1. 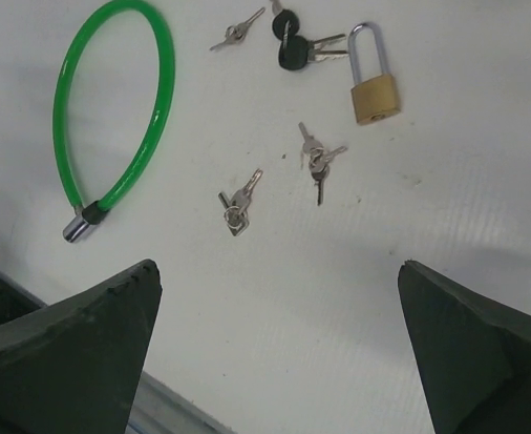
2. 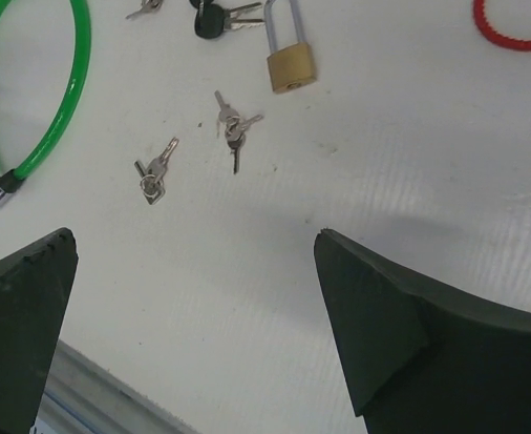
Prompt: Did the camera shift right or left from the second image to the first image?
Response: Left

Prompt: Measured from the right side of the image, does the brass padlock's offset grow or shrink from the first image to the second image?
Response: Grow

